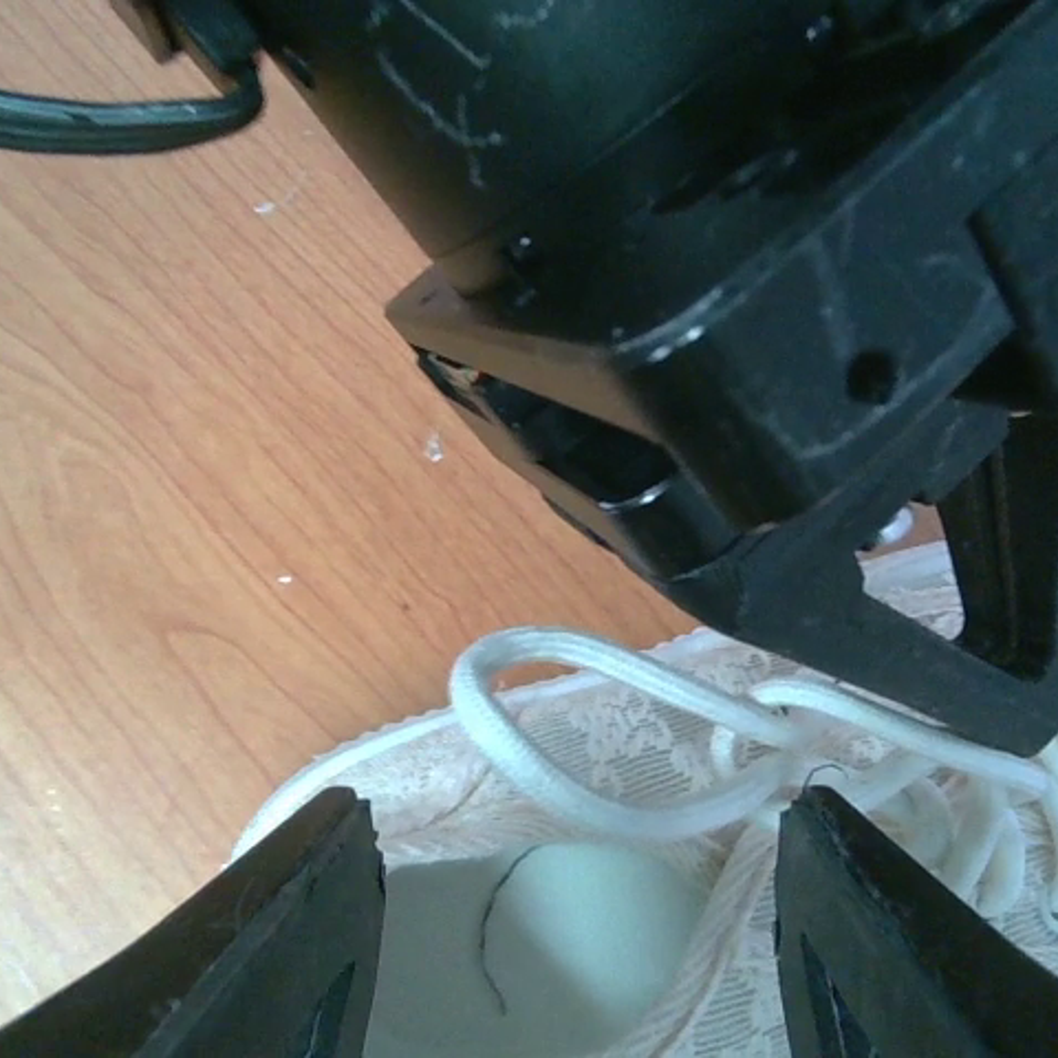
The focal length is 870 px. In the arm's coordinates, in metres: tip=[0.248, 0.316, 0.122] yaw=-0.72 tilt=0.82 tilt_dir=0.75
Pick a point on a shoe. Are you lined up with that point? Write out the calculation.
Shoe: at (510, 825)
Spot straight below the gripper: (538, 842)
Error right in the image: about -0.005 m
Error up in the image: about 0.003 m
Image right, in the arm's axes = (cos(yaw), sin(yaw)) = (cos(-0.72), sin(-0.72)) = (0.752, -0.659)
Image up, in the arm's axes = (-sin(yaw), cos(yaw)) = (0.659, 0.752)
Move = error right * image right + error up * image up = -0.005 * (0.752, -0.659) + 0.003 * (0.659, 0.752) = (-0.002, 0.006) m
New position = tip + move = (0.248, 0.316) + (-0.002, 0.006) = (0.246, 0.322) m
Distance to move = sqrt((-0.002)^2 + 0.006^2) = 0.006 m
Lined up (within 0.02 m)? 0.006 < 0.02, so yes
